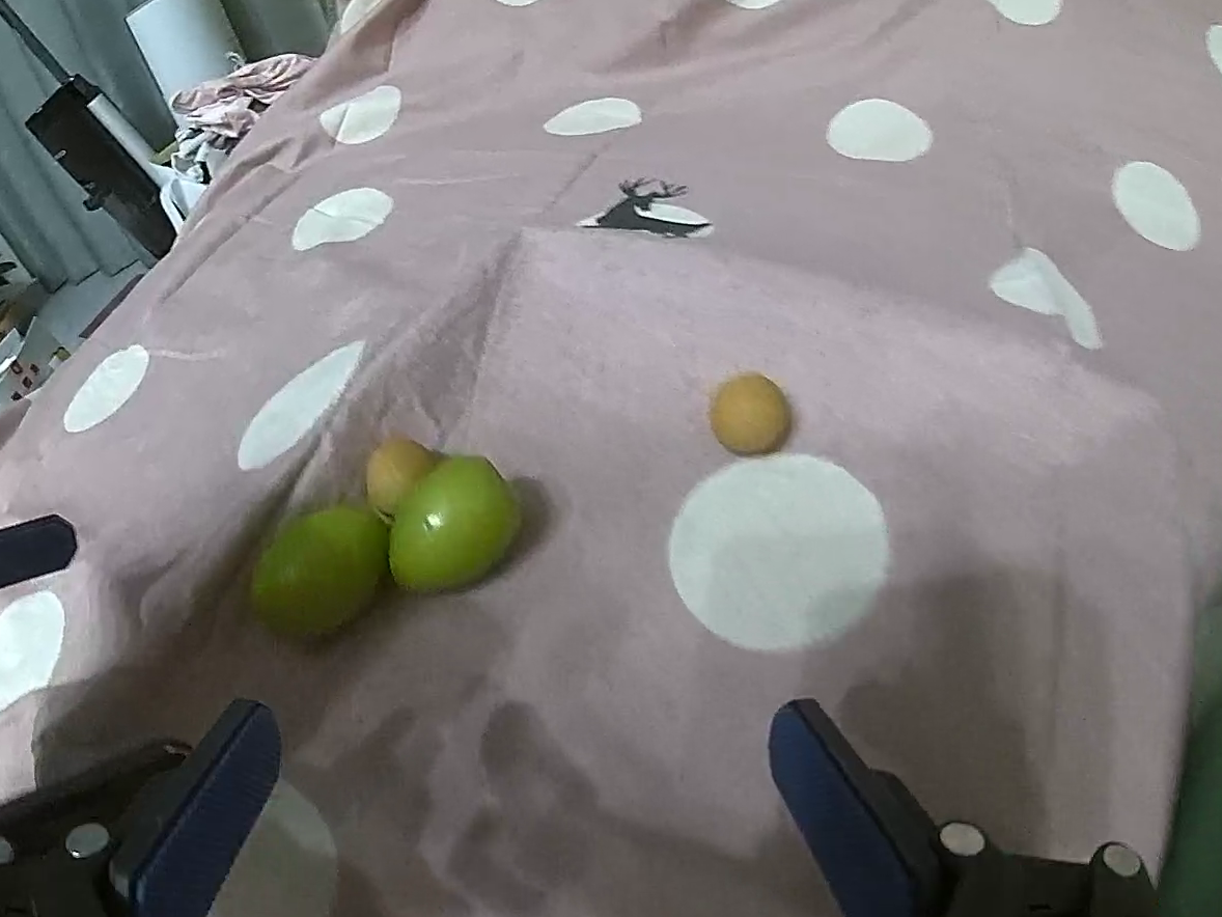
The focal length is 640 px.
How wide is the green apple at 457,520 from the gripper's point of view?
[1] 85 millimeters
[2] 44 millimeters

[2] 44 millimeters

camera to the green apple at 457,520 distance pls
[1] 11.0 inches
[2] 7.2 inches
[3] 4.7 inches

[2] 7.2 inches

